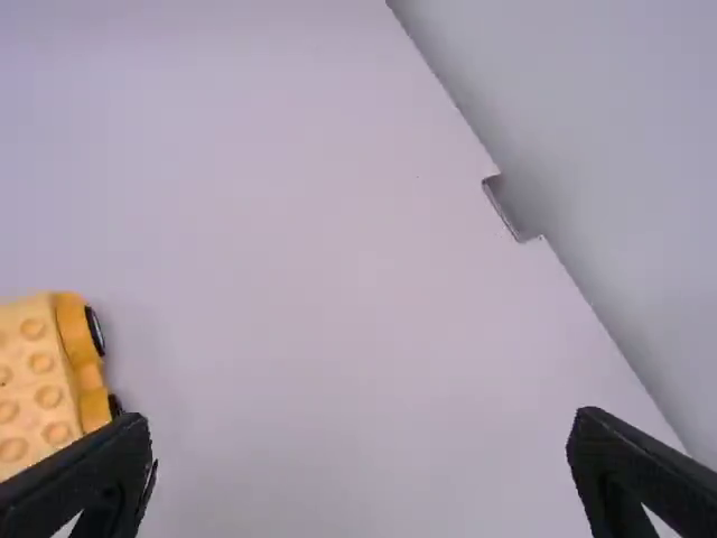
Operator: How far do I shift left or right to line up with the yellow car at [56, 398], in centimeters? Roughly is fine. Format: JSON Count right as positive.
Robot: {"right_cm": -13}
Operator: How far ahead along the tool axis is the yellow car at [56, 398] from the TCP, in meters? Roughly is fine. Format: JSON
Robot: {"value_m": 0.08}
